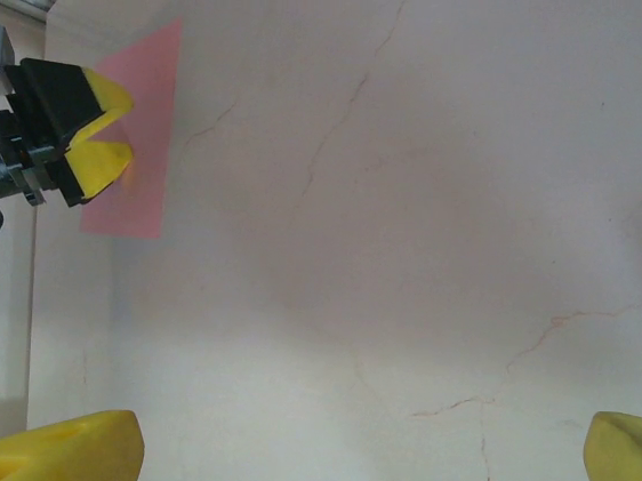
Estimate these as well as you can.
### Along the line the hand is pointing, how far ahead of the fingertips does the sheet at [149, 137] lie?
Close to 36.3 cm.

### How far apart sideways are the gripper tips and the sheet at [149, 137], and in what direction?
It's 20.2 cm to the left.

